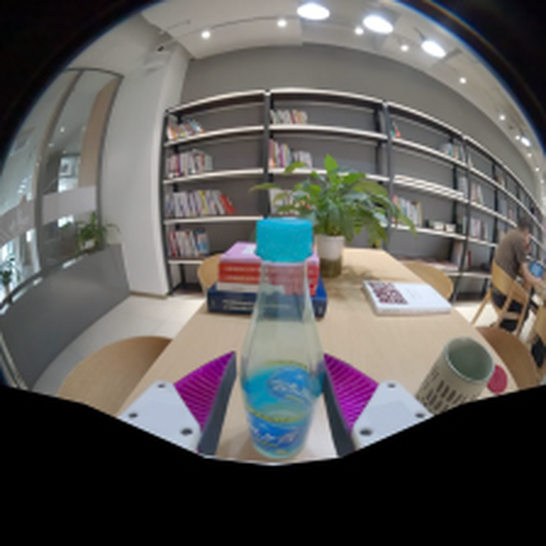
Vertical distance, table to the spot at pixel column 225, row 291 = 0.053 m
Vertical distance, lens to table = 0.237 m
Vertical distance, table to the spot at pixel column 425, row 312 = 0.000 m
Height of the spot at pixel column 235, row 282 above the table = 0.069 m
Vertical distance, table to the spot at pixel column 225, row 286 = 0.060 m
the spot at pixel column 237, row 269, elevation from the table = 0.096 m
